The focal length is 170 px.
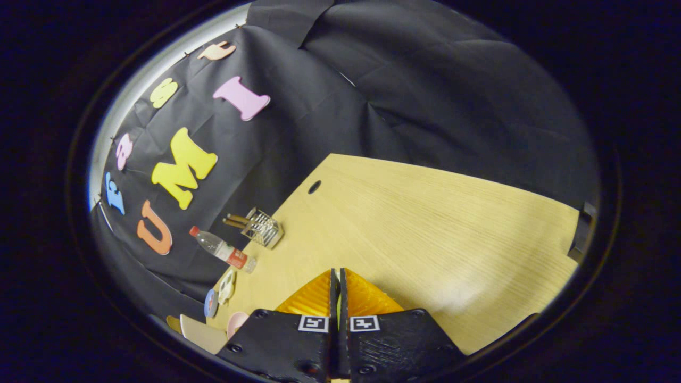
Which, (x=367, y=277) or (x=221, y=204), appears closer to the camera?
(x=367, y=277)

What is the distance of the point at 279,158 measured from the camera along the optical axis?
0.72 metres

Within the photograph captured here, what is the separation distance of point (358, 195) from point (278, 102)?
67.4 centimetres

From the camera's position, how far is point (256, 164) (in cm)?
68.3

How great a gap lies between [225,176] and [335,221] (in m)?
0.63

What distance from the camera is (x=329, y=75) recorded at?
25.75 inches

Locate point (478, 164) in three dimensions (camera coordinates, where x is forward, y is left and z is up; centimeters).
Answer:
(53.7, -54.6, 14.3)

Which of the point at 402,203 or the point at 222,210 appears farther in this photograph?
the point at 222,210

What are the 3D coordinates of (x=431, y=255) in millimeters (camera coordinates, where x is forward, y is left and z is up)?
(159, -94, -76)

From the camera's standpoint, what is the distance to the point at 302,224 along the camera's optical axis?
39.5 cm

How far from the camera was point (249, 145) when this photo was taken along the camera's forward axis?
25.50 inches

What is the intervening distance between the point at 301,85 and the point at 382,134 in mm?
510

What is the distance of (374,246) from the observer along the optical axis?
221mm

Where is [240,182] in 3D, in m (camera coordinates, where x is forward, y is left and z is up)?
(0.668, 0.473, 0.060)

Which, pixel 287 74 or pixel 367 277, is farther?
pixel 287 74

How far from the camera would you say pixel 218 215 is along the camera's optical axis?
2.109 ft

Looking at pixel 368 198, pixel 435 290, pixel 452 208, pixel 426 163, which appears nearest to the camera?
pixel 435 290

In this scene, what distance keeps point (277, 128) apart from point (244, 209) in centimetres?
45.7

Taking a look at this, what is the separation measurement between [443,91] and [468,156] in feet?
1.07

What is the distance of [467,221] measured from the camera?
15.4 centimetres

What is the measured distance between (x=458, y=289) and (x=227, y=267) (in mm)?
1016

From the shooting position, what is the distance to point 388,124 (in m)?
0.78

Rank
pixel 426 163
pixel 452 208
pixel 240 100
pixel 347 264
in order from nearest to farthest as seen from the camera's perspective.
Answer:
pixel 452 208, pixel 347 264, pixel 240 100, pixel 426 163
